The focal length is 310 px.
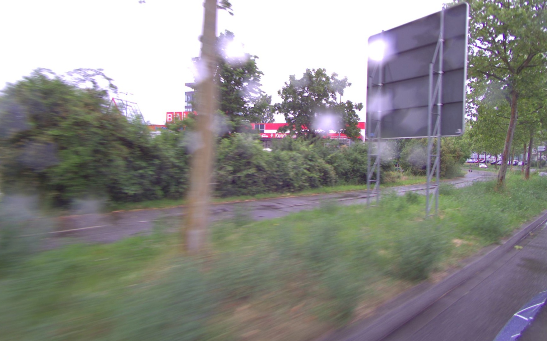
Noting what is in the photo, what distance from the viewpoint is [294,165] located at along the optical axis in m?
14.2

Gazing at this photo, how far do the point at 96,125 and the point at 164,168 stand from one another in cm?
237

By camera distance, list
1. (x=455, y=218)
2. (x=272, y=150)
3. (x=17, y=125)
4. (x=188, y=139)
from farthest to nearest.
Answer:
(x=272, y=150), (x=188, y=139), (x=17, y=125), (x=455, y=218)

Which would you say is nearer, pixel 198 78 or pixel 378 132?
pixel 198 78

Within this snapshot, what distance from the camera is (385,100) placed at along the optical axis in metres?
9.06

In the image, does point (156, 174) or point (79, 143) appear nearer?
point (79, 143)

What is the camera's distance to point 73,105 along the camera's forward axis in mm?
8368

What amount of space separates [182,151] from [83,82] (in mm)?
3625

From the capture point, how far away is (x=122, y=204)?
8.97 meters

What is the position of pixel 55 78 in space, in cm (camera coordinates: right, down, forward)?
(-615, -251, 873)

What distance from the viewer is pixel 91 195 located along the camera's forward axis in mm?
8517

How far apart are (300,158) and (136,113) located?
7403 cm

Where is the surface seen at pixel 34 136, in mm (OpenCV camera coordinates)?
(-6134, -842, 7987)

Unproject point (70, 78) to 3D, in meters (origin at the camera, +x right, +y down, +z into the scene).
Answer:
(-5.83, -2.55, 8.88)

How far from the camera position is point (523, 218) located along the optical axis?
7.45m

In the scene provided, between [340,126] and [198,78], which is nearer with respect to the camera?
[198,78]

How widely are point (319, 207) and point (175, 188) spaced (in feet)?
17.0

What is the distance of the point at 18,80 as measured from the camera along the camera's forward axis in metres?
7.87

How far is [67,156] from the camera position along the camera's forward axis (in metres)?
7.90

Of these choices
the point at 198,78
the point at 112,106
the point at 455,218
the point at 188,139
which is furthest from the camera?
the point at 188,139

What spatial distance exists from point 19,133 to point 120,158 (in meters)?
2.34

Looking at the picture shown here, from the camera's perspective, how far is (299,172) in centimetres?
1438

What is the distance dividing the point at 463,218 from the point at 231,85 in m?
5.98
